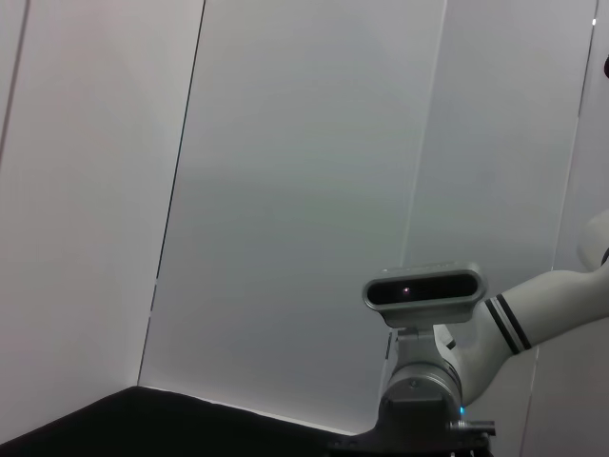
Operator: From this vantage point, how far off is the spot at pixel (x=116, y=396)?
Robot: ~0.853 m.
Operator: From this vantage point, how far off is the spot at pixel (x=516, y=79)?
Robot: ~0.924 m.
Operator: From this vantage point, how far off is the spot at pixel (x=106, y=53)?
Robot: ~0.740 m.
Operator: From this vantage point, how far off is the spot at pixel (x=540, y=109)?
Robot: ~0.915 m.
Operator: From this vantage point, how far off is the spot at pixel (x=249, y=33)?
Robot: ~0.979 m.
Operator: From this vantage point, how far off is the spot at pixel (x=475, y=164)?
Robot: ~0.914 m.
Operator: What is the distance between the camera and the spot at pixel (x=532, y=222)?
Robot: ~0.896 m.
